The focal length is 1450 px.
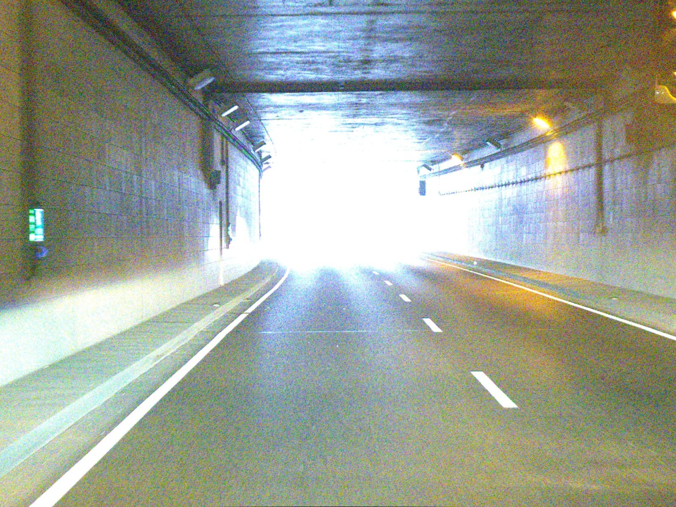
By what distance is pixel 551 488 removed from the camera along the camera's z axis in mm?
8629

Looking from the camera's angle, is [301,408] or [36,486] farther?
[301,408]

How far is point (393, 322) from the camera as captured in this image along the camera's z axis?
76.2 feet

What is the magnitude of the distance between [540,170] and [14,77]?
3376 centimetres

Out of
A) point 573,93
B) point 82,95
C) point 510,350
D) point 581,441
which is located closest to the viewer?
point 581,441

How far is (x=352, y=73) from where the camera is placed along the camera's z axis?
2918cm

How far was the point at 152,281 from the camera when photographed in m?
21.5

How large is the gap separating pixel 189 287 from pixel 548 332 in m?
7.69

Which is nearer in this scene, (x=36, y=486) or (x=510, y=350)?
(x=36, y=486)

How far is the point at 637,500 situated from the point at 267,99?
27.6 m

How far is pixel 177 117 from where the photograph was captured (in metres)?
24.5

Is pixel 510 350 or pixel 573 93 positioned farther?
pixel 573 93

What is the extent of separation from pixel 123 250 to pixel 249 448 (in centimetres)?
874

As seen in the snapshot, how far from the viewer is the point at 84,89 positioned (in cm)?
1592

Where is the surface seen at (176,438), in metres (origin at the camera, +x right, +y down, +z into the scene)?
(-1.19, 1.36, 10.68)

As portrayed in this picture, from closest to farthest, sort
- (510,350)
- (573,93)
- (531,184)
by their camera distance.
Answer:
(510,350), (573,93), (531,184)

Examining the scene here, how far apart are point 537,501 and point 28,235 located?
21.7ft

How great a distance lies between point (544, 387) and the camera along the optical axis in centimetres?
1389

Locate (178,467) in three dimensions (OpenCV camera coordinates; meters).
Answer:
(-1.02, 1.37, 9.30)

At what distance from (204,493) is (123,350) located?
326 inches

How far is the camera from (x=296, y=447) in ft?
33.4

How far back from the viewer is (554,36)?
78.4ft

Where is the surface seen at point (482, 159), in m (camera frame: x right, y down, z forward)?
(6.14, -4.00, 61.69)
